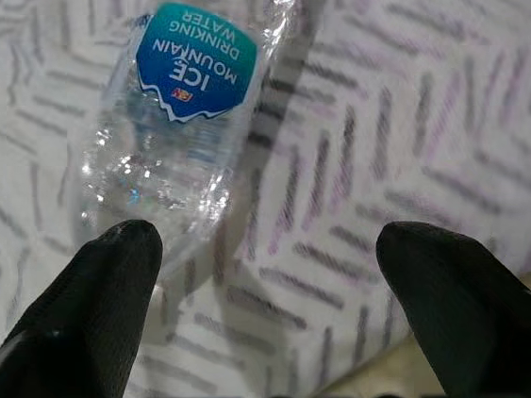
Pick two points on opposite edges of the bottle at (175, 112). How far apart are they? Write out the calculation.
Actual span ≈ 5.2 cm
Endpoints: (107, 89), (244, 136)
Apparent span = √((244 - 107)² + (136 - 89)²) = 145 px
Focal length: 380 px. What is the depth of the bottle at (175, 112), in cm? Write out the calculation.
Depth = focal length · actual span / apparent span = 380 · 5.2 / 145 = 13.6 cm
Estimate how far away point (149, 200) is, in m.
0.14
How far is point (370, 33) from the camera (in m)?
0.17
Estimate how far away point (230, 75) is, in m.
0.13
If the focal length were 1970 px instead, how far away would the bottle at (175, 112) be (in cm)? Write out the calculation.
Depth = focal length · actual span / apparent span = 1970 · 5.2 / 145 = 70.6 cm
